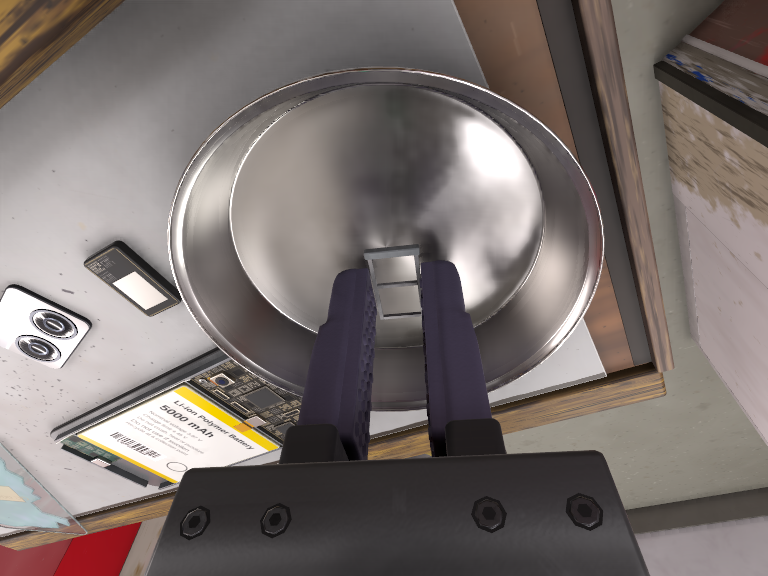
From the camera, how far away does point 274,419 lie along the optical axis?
20.6 cm

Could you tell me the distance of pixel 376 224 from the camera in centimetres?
12.6

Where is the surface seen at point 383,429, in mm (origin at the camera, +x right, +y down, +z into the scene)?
(0, 73, 218)

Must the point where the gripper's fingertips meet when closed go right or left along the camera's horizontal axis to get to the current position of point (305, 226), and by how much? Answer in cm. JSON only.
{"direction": "left", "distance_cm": 2.8}

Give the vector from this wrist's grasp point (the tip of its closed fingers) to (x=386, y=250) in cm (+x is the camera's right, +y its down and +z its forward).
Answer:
(-0.3, -1.0, -1.1)

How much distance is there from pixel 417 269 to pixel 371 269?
14 millimetres

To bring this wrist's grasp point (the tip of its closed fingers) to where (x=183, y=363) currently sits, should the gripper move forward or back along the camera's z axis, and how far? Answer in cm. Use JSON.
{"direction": "forward", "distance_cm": 5.6}

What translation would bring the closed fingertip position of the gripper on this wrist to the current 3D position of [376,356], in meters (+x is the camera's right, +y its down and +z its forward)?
(-0.007, 0.027, 0.030)

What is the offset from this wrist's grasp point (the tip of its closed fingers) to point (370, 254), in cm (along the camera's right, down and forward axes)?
(-0.8, -0.9, -1.0)

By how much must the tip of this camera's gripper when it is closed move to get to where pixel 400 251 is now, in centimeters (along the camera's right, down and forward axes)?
(0.0, -0.9, -1.1)

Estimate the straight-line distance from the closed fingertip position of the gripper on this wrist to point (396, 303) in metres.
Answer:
0.018

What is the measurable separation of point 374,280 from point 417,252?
1.7 cm

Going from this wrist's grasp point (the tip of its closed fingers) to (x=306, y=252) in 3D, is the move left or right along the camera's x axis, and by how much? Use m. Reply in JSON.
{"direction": "left", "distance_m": 0.029}

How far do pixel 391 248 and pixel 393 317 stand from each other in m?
0.028

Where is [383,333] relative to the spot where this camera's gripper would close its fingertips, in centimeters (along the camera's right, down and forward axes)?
(-0.4, 1.8, 2.7)

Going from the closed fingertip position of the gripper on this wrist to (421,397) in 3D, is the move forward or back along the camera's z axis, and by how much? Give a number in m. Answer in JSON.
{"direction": "forward", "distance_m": 0.020}

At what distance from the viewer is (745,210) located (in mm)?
632

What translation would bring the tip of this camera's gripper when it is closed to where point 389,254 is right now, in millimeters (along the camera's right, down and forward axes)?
(-3, -9, -10)

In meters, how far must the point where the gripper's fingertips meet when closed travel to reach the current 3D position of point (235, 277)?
0.052

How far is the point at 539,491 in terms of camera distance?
0.061 m
